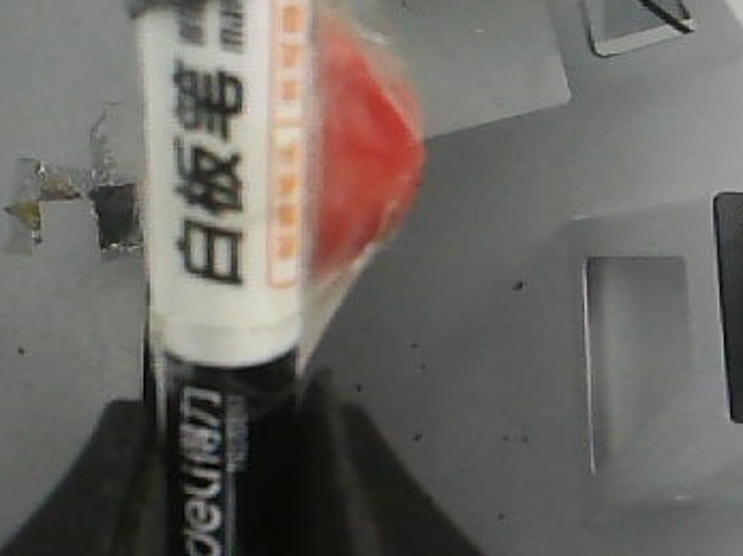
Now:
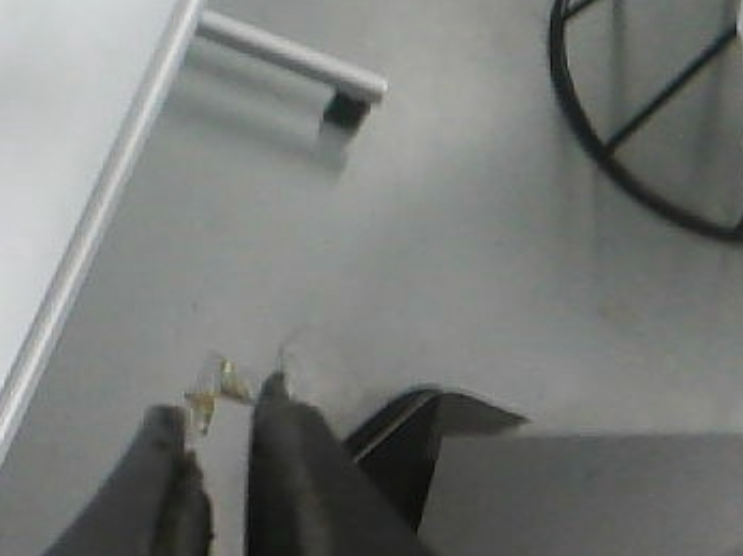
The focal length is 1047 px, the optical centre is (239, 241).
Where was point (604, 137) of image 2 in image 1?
out of view
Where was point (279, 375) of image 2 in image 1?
[108, 166]
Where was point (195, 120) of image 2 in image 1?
out of view
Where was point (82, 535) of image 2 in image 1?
on the gripper
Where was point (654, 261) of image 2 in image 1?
out of view
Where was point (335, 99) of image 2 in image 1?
out of view
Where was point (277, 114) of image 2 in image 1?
out of view
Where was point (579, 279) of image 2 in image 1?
out of view
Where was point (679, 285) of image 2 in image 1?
out of view
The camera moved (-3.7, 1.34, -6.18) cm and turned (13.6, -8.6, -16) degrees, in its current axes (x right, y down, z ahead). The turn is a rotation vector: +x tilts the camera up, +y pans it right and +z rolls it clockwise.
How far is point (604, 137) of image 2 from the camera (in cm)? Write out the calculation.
Same point in image 1: out of view, so can't triangulate
Depth by eye ≈ 143.0 cm
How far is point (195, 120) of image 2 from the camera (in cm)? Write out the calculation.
Same point in image 1: out of view, so can't triangulate
Depth by eye ≈ 135.7 cm
